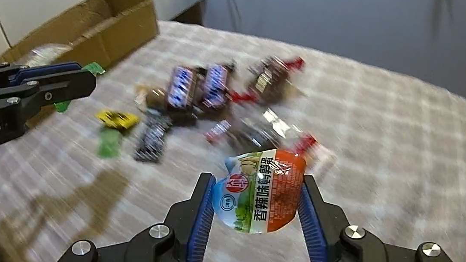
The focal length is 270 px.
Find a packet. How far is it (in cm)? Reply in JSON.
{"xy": [257, 199], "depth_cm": 10.3}
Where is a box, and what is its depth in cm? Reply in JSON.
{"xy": [114, 22], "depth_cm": 30.3}
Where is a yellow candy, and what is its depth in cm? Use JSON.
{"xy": [114, 119], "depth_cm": 25.0}
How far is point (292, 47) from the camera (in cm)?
35.3
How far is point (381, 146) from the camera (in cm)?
23.4
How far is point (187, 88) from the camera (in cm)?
26.8
